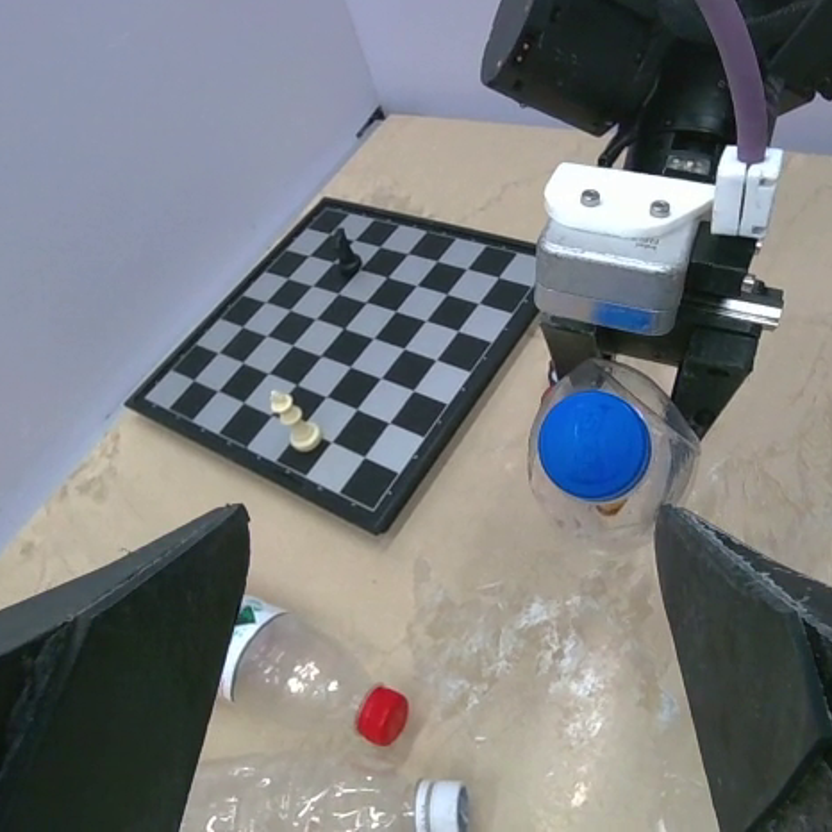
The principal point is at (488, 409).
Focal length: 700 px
Q1. Determine where the bottle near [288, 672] lies with respect to the gripper's fingertips, reporting x, y, z in mm with camera axes x right, y down, z forward.
A1. (-116, 139, 282)

